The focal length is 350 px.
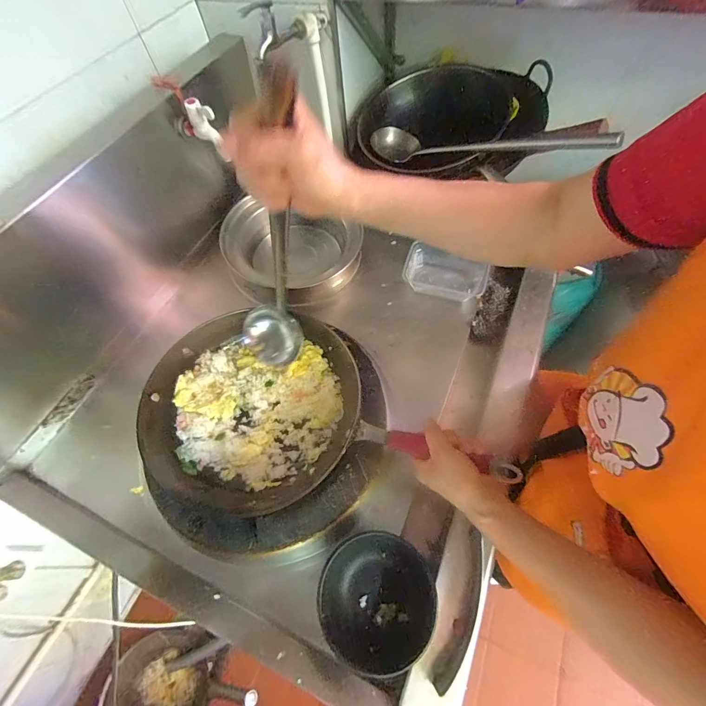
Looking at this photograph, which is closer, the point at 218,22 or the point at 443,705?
the point at 443,705

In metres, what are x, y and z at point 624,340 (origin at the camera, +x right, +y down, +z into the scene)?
(0.203, -0.010, 0.259)

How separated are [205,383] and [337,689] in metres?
0.457

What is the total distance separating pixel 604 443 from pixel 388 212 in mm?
257

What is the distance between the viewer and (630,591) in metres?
0.296

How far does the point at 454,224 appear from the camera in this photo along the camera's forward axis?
333 millimetres

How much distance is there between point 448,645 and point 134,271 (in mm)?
823

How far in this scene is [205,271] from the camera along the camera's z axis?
0.806 m

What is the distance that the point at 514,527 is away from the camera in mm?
344

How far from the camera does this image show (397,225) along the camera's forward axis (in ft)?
1.083

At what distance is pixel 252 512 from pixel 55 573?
700 mm

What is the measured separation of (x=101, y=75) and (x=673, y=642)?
1.089 m

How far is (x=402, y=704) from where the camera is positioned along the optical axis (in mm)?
423

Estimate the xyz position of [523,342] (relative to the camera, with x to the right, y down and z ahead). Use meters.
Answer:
(0.321, -0.020, 0.653)

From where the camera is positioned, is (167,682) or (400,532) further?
(167,682)

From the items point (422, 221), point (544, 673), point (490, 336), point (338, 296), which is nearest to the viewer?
point (422, 221)

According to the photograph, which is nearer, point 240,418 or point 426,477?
point 426,477

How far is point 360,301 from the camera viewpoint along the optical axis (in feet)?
2.507

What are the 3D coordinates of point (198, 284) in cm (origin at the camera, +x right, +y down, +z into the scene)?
(-35.4, -15.6, 79.5)

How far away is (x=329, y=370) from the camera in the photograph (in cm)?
59.5

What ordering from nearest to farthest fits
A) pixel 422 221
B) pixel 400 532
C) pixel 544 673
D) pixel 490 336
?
1. pixel 422 221
2. pixel 400 532
3. pixel 490 336
4. pixel 544 673

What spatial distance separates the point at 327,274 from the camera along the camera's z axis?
0.729m

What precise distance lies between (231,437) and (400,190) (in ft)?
1.449
